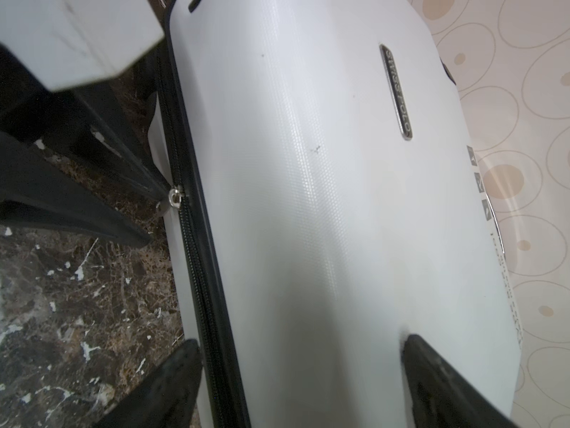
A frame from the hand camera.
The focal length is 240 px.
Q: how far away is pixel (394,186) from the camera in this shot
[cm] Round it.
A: Approx. 11 centimeters.
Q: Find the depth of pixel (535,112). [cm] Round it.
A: Approx. 36 centimeters.
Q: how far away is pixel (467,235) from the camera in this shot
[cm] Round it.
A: Approx. 17 centimeters.
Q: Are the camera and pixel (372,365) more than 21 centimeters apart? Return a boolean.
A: False
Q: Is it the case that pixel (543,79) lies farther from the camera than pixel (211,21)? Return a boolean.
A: True
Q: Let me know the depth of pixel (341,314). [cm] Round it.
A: Approx. 9 centimeters.
